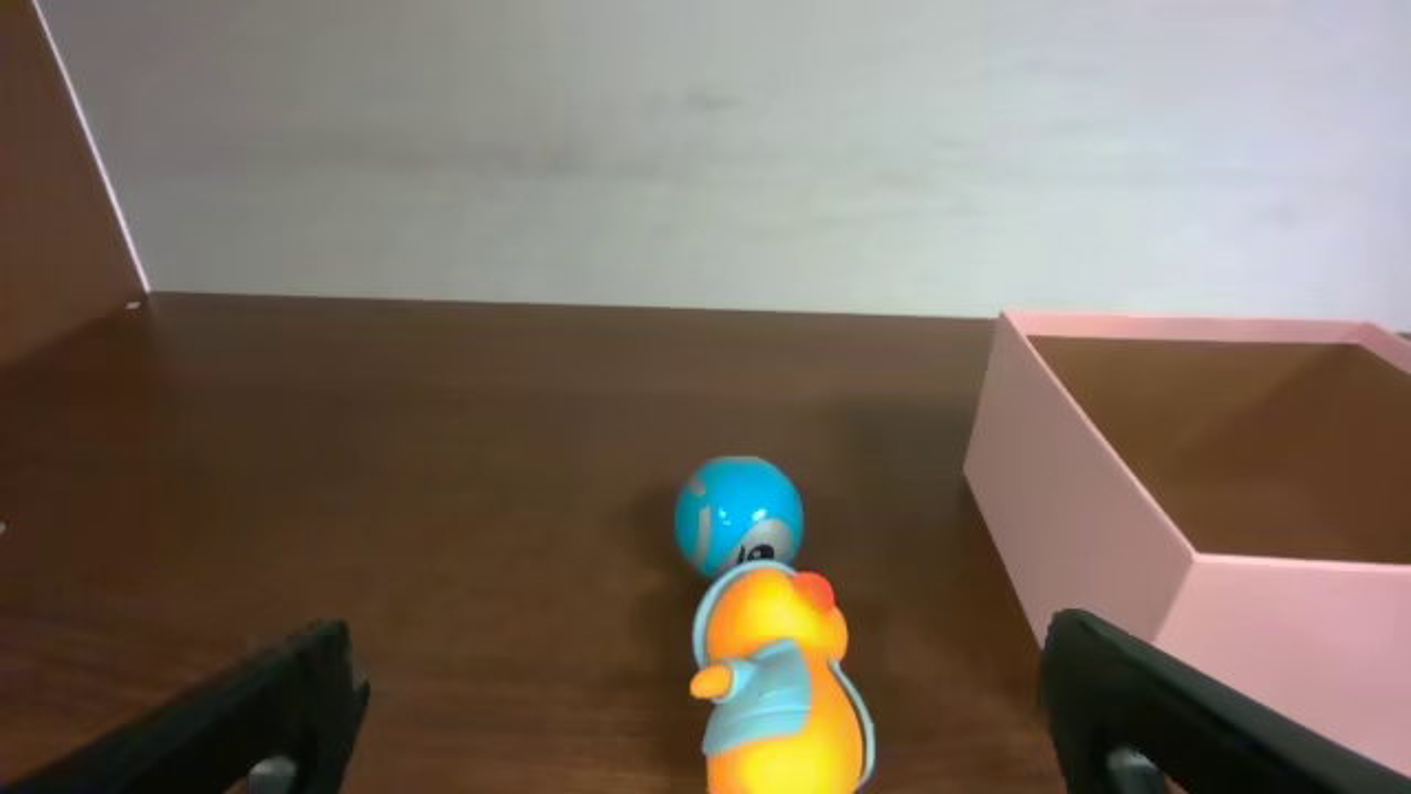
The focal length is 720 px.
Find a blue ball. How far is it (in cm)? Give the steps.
Pixel: (737, 503)
Endpoints: (676, 524), (802, 501)
Size in pixels = sqrt((802 - 676)^2 + (524 - 501)^2) = 128 px
True size ≈ 5.8 cm
Distance = focal length * true size / size in pixels = 720 * 5.8 / 128 = 32.6 cm
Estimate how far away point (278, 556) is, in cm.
35.8
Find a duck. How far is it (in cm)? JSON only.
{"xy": [790, 737], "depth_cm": 22.2}
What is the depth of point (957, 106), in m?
0.54
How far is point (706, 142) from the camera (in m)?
0.57
